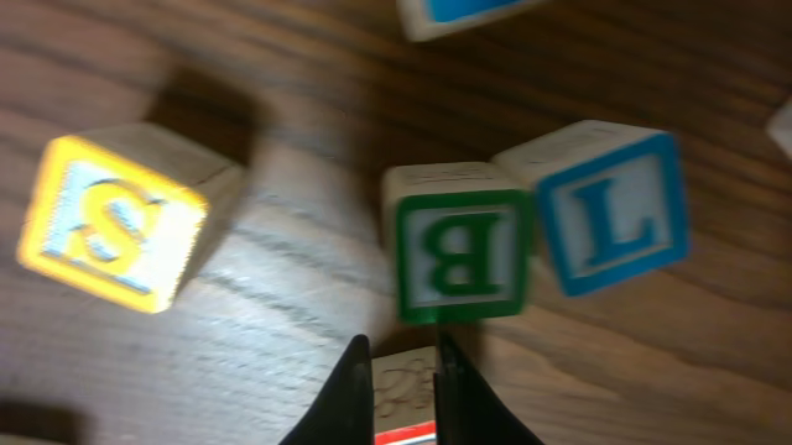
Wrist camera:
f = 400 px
Query: Left or right of the gripper: the cube @ [458, 208]? Answer in JSON.
Result: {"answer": "right"}
Query: What's the camera's distance to the cube @ [458, 208] in centimeters? Roughly is fine. Answer in JSON.
Result: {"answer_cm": 8}
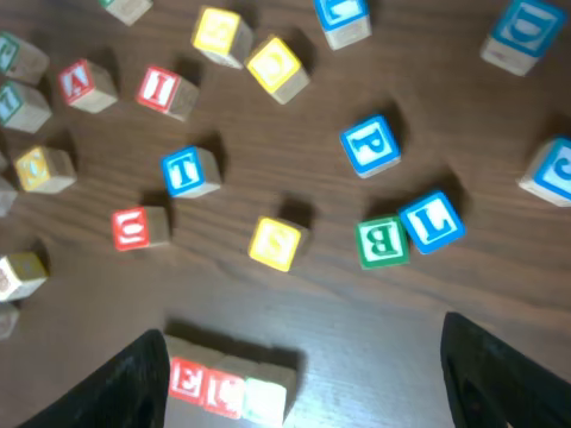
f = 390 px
Query: Left or right of the gripper: the yellow cube @ [274, 247]? Answer in JSON.
Result: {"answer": "left"}
Query: What's the camera's distance to the yellow cube @ [274, 247] in centimeters? Roughly is fine. Answer in JSON.
Result: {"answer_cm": 27}
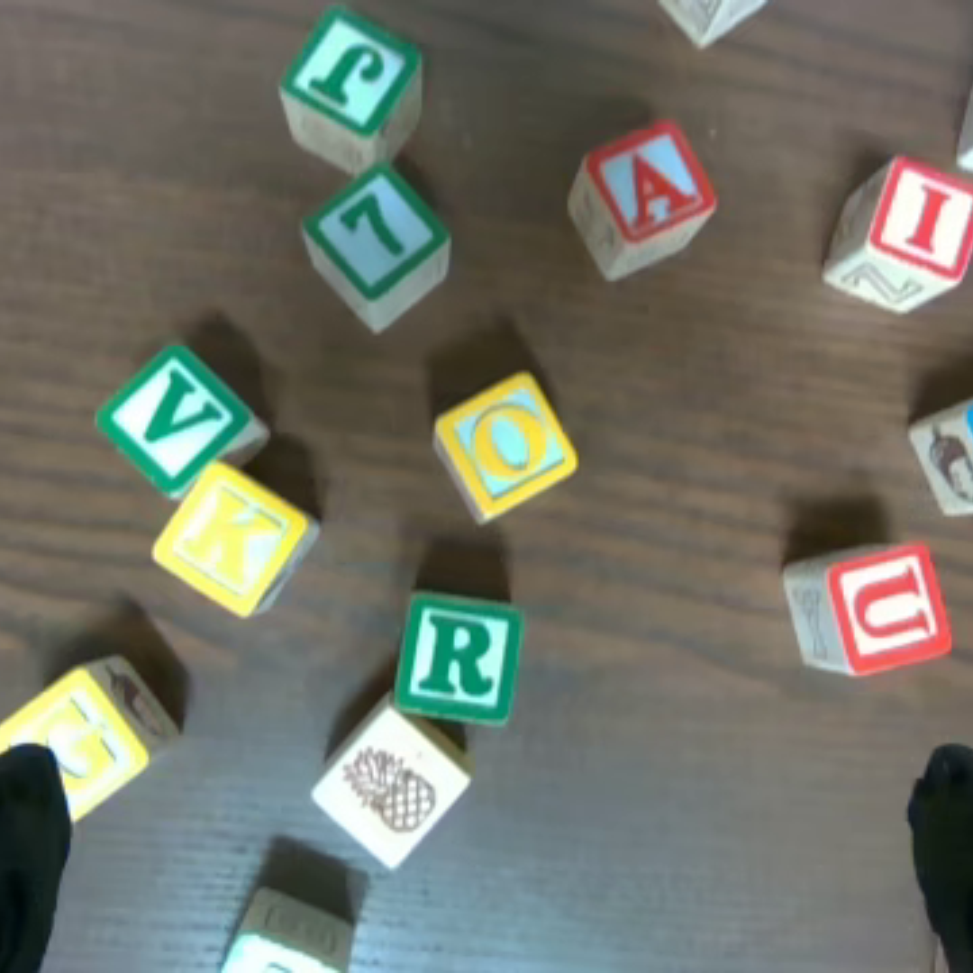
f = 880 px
Query: Left or right of the gripper: the pineapple-picture cube @ [395, 782]? Answer in JSON.
Result: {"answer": "left"}
Query: What's the camera's distance to the pineapple-picture cube @ [395, 782] in centimeters? Roughly is fine. Answer in JSON.
Result: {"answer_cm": 22}
